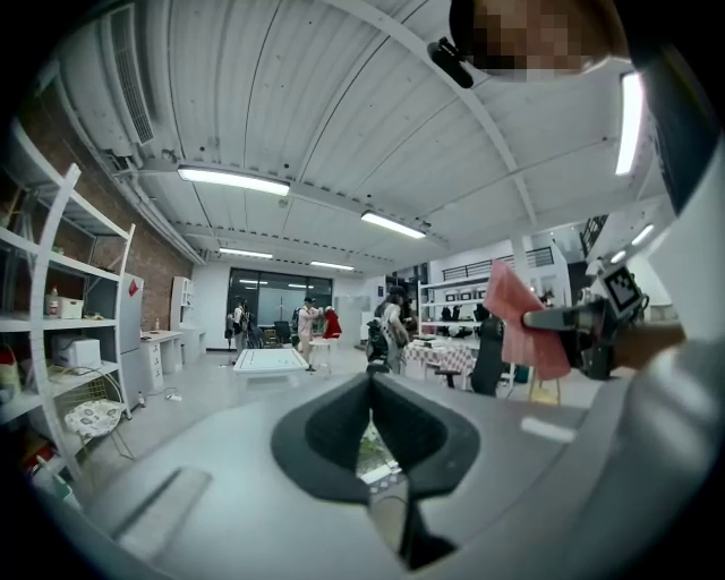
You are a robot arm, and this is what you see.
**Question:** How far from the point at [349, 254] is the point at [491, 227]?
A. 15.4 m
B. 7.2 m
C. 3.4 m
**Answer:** C.

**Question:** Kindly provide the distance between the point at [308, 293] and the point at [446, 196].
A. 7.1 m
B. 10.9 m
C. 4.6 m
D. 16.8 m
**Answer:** C.

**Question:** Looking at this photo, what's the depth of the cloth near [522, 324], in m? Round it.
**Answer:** 0.2 m

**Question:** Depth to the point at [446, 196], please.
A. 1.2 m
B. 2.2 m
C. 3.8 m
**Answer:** B.

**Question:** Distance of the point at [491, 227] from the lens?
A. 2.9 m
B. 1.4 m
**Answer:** A.

